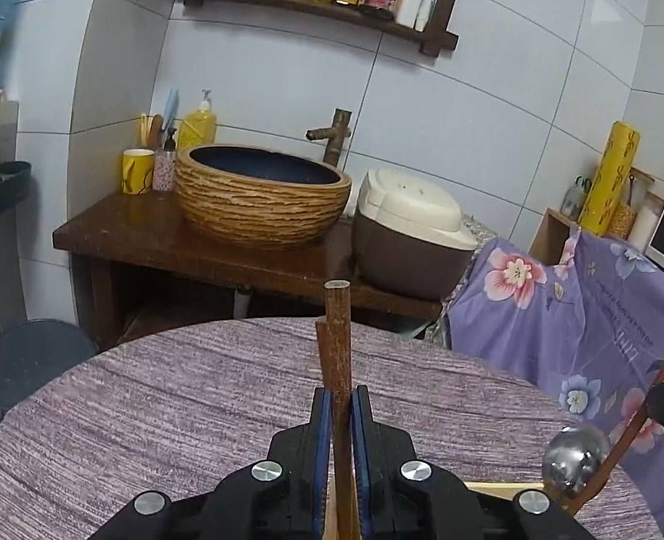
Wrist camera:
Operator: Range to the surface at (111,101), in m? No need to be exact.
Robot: 0.71
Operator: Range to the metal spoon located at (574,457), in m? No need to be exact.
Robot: 0.16
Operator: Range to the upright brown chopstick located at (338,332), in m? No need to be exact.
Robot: 0.12
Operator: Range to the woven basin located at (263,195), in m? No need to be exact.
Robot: 0.64
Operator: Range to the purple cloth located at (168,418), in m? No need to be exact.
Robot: 0.32
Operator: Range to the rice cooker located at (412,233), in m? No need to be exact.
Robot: 0.62
